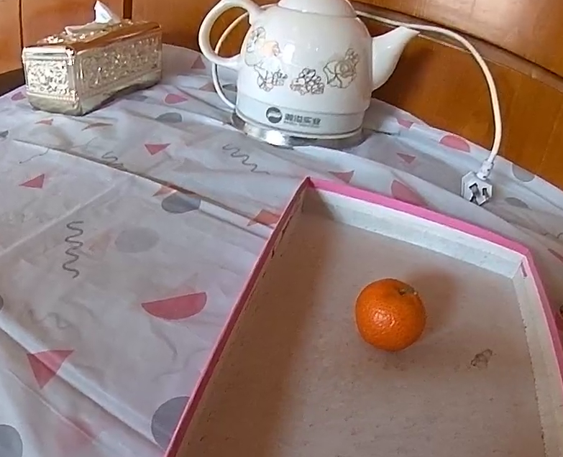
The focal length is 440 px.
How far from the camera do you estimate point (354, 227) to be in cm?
34.2

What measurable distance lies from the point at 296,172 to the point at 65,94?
12.68 inches

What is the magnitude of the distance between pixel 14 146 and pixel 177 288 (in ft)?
1.040

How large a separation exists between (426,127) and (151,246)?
38.2cm

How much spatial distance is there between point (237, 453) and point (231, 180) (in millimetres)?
254

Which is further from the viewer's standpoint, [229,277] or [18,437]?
[229,277]

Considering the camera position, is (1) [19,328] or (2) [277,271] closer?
(1) [19,328]

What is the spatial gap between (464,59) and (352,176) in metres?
0.242

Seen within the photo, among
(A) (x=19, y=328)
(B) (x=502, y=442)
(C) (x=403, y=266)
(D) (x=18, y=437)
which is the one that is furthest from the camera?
(C) (x=403, y=266)

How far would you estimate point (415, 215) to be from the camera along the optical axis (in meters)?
0.332

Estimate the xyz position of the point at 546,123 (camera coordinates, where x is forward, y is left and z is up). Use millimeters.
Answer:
(469, -320, 150)

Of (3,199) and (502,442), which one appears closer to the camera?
(502,442)

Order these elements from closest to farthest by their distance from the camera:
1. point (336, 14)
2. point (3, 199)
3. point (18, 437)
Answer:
1. point (18, 437)
2. point (3, 199)
3. point (336, 14)

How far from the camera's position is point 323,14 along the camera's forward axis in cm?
42.4

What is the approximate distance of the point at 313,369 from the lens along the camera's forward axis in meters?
0.218

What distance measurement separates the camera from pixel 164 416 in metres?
0.184

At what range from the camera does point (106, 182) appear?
36.6 cm

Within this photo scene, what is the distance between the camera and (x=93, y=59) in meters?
0.496

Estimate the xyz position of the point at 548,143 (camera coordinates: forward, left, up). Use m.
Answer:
(0.475, -0.327, 0.127)

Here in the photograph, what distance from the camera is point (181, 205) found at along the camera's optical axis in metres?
0.343

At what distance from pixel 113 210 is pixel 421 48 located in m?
0.418

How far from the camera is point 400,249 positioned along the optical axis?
32.8cm

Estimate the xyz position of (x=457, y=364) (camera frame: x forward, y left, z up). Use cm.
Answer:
(23.7, -10.5, -7.5)
